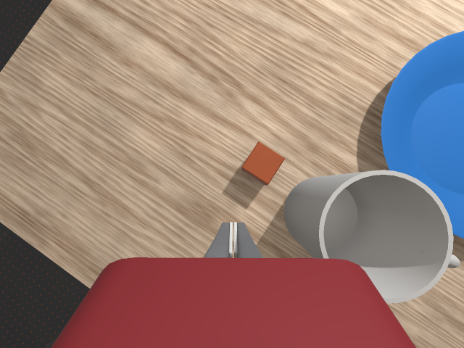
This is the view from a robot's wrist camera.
Prompt: Moving forward 100 mm along where it's aimed, does the hand stay short of the block at (262, 164)?
Response: no

Prompt: Along the direction of approach, how far does the mug at (375, 228) lie ahead of the tips? A rough figure will do.
Response: 30 mm

Prompt: How far does the arm still need to advance before the fingertips are even with the surface at (77, 156)? A rough figure will do.
Response: 104 mm

Prompt: How much up or down, in end-effector terms, separates the jaws' aim from the mug at (375, 228)? A rough figure will do.
Response: 27 mm down

Prompt: Is the fingertip distance to the surface at (440, 282) shorter than 100 mm?
Response: no

